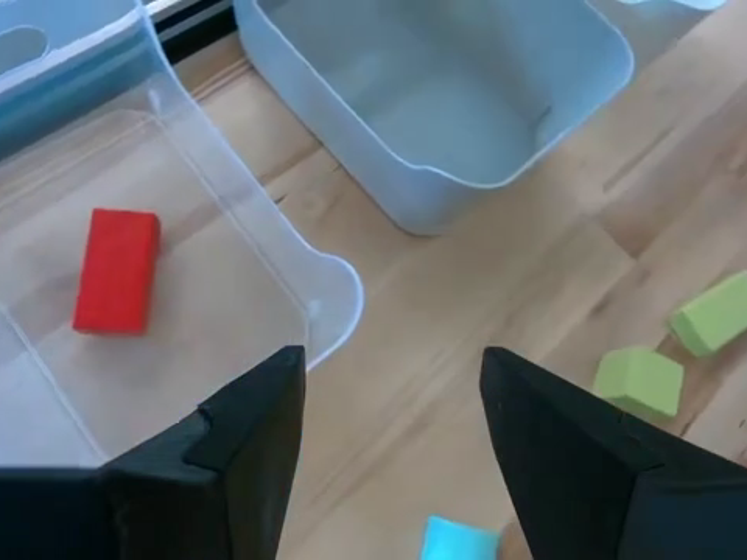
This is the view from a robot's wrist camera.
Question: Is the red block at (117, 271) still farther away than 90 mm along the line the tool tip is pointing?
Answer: Yes.

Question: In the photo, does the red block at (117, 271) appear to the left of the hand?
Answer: Yes.

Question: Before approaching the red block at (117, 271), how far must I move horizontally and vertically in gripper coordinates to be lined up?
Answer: Left: 127 mm, down: 22 mm.

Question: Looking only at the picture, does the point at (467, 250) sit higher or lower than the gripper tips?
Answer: Higher.

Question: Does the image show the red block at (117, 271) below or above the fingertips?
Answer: Above.

